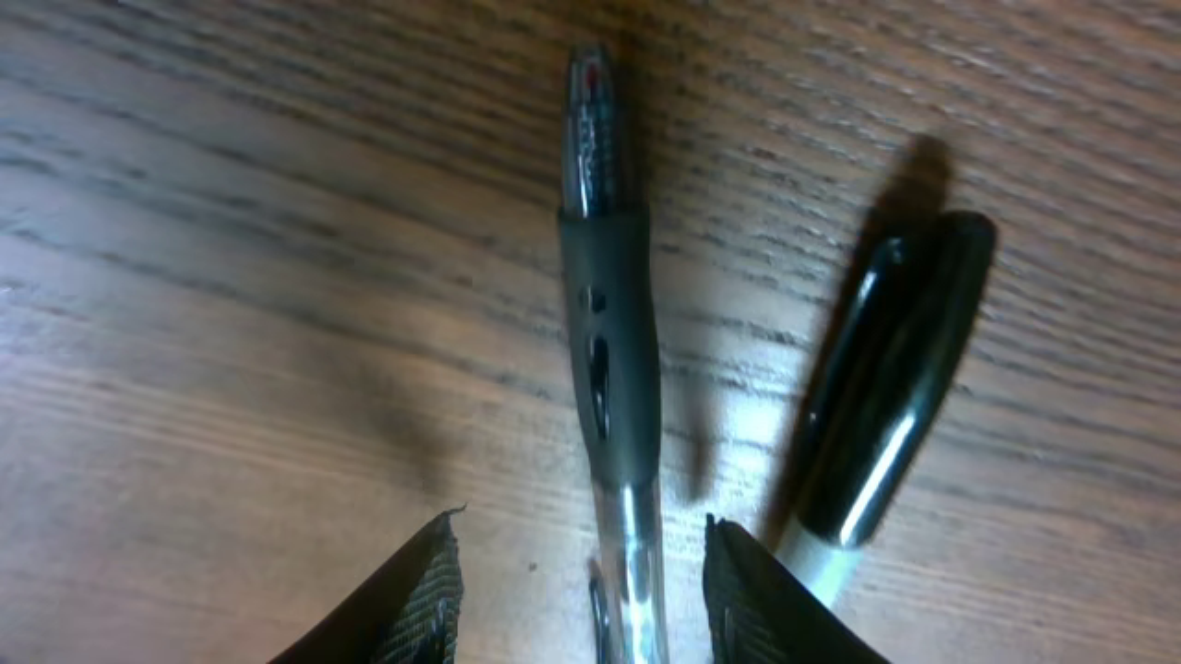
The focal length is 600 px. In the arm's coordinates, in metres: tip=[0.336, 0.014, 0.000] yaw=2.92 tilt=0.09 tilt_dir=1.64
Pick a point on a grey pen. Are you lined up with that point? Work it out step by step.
Grey pen: pixel (604, 209)
Going straight down, the gripper lands at: (582, 496)
Error right in the picture ≈ 0.002 m
Error up in the picture ≈ 0.054 m
Picture right, in the arm's axes = (cos(yaw), sin(yaw)) = (cos(2.92), sin(2.92)) = (-0.976, 0.220)
Picture up, in the arm's axes = (-sin(yaw), cos(yaw)) = (-0.220, -0.976)
Move = error right · picture right + error up · picture up = 0.002 · (-0.976, 0.220) + 0.054 · (-0.220, -0.976) = (-0.014, -0.052) m
Target = tip + move = (0.336, 0.014) + (-0.014, -0.052) = (0.322, -0.038) m
Length of the move = √((-0.014)² + (-0.052)²) = 0.054 m
Lined up (within 0.02 m)? 0.054 ≥ 0.02, so no
